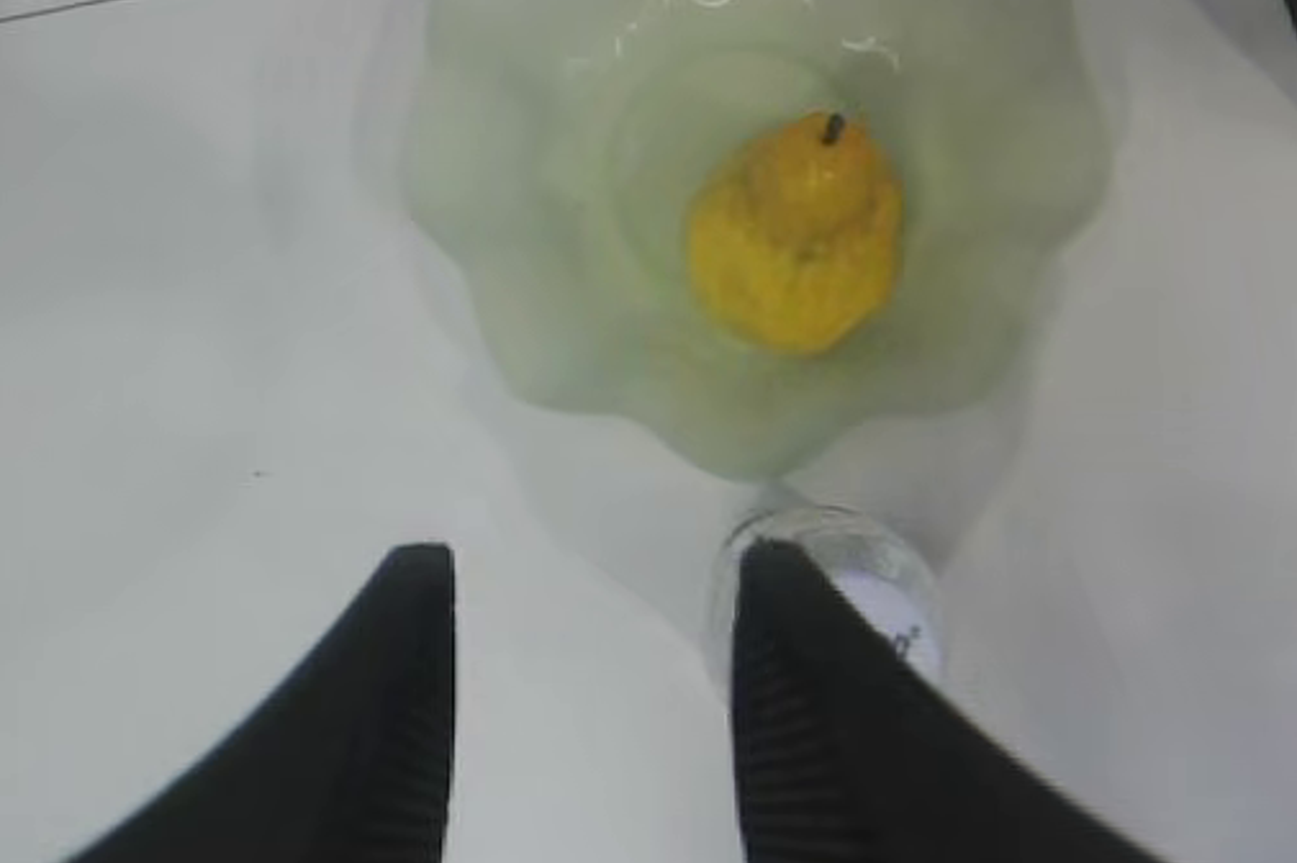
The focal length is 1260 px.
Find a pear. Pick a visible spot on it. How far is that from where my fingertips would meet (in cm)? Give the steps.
Where the fingertips would meet: pixel (592, 636), depth ≈ 12.0 cm
Pear: pixel (794, 232), depth ≈ 36.8 cm
Ahead = object depth - fingertip depth = 36.8 - 12.0 = 24.8 cm
Right of the fingertips ≈ 6.4 cm
Down from the fingertips ≈ -5.2 cm
Straight-line distance = √(ahead² + right² + down²) = √(24.8² + 6.4² + (-5.2)²) = 26.1 cm
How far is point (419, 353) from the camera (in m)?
0.448
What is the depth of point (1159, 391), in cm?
41.5
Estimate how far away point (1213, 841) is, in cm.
38.7
